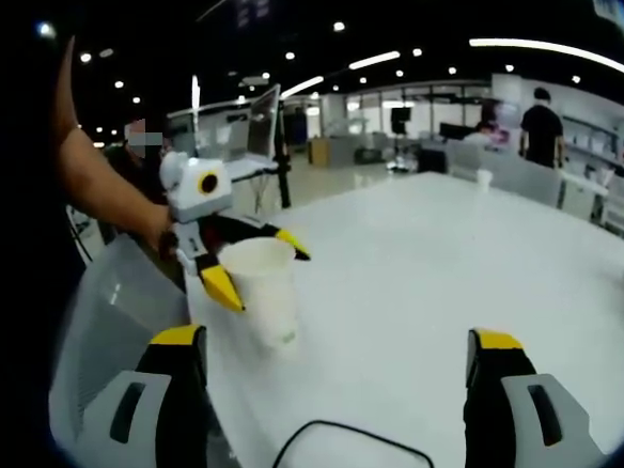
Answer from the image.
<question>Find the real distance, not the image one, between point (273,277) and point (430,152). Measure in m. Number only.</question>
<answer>4.86</answer>
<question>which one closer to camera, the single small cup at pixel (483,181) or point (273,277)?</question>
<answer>point (273,277)</answer>
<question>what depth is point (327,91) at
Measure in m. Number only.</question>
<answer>5.39</answer>
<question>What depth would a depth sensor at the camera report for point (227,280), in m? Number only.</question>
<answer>0.19</answer>
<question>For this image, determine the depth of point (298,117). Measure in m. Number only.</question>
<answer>5.65</answer>
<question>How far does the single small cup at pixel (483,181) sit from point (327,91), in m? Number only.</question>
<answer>5.97</answer>
